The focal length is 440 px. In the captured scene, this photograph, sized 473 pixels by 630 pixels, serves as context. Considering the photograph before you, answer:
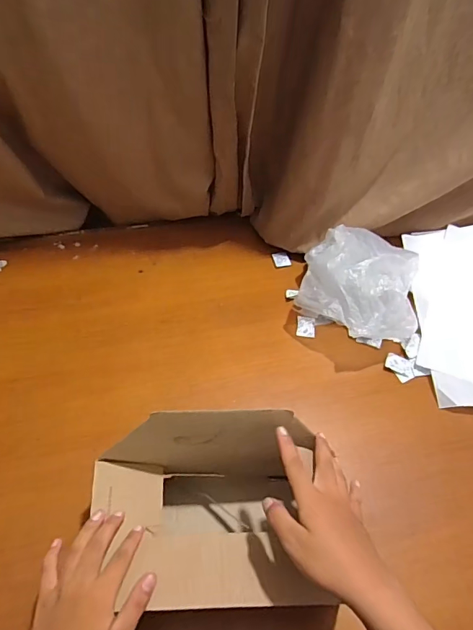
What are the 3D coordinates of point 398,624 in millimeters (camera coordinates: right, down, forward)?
(123, 235, 334)

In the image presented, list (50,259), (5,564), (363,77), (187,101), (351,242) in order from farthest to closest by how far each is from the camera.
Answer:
(50,259), (351,242), (187,101), (363,77), (5,564)

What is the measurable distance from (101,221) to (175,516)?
21.88 inches

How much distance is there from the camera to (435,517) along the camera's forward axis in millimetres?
571

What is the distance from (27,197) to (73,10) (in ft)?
1.06

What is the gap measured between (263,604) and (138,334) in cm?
41.6

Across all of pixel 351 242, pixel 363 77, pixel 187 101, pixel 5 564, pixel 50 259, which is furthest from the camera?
pixel 50 259

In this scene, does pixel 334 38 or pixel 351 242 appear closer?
pixel 334 38

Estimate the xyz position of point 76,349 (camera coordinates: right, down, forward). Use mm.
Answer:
(-247, 54, 679)

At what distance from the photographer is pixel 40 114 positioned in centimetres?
61.8

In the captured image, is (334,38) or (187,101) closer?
(334,38)

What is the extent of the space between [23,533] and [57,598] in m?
0.17

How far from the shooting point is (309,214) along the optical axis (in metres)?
0.73

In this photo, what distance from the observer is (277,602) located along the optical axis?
1.364 feet

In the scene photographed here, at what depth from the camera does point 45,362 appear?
66.2 cm

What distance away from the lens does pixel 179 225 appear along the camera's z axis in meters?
0.85

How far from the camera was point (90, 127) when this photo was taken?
0.64m

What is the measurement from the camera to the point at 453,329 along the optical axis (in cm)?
100.2

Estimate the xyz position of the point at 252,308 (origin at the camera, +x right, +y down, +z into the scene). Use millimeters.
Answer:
(27, -11, 737)

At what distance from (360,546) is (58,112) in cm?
64.5

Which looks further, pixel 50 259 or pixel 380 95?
pixel 50 259

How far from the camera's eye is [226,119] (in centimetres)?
64.5
